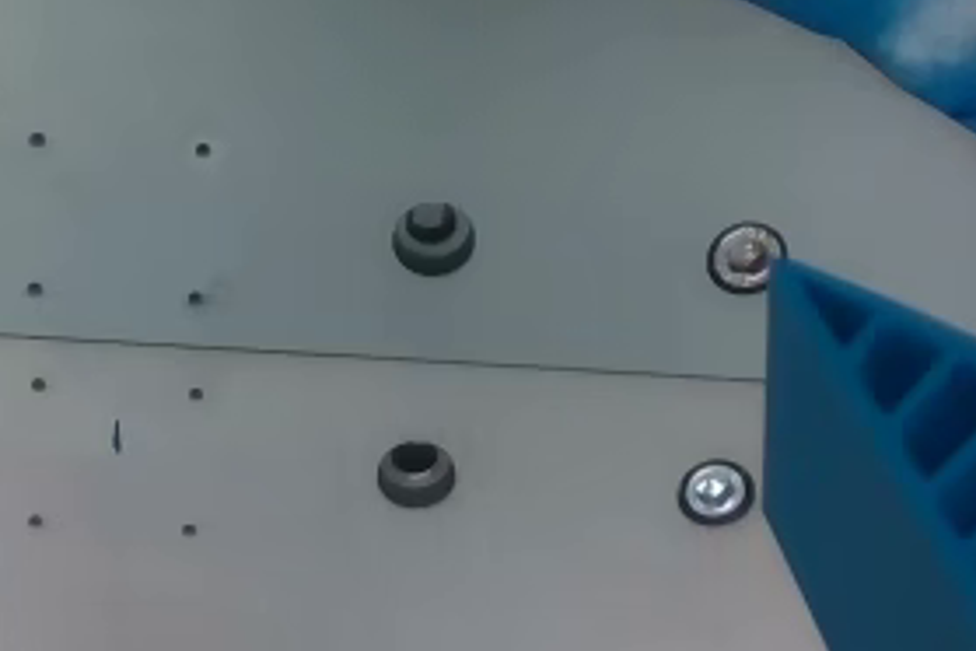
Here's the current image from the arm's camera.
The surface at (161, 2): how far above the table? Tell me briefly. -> Measured up from the table, the surface at (161, 2) is at 0.000 metres.
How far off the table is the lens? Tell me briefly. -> The lens's height over the table is 0.423 metres.
